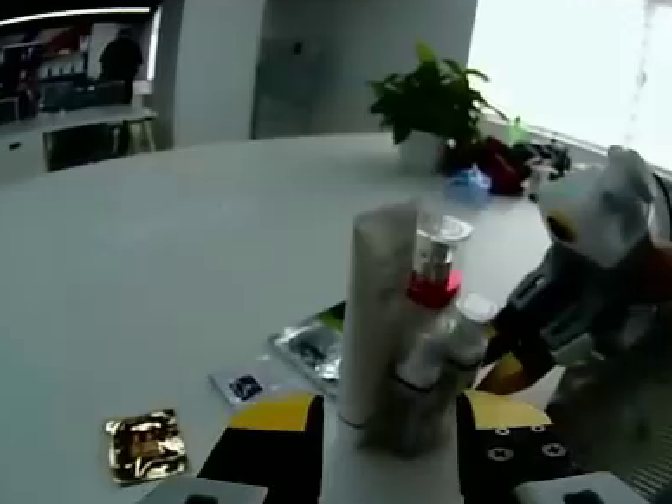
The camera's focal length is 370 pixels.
i need the depth for pixel <298, 269>
484 mm.
Checking: how far is pixel <215, 252> from pixel <385, 470>?
376 mm.
In this picture, how far from the camera is pixel <536, 220>?
766 mm.
please estimate depth for pixel <104, 400>
252 mm.
Tell me the distance between pixel <104, 400> and pixel <395, 492>.
246 mm.
Which is further into the scene, pixel <395, 492> or pixel <215, 252>?
Pixel <215, 252>.
Compute the depth of pixel <385, 470> in camera coordinates.
232 mm.
